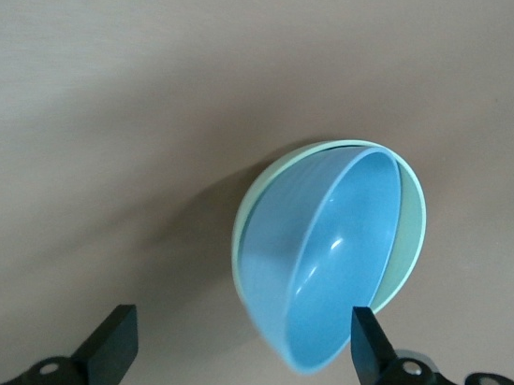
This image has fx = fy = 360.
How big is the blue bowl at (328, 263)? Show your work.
Actual size ≈ 12.9 cm
Edge pixels: (278, 352), (350, 147)
Size in the image = √((350 − 278)² + (352 − 147)²) = 217 px
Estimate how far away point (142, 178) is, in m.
0.234
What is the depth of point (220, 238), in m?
0.262
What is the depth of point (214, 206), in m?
0.254
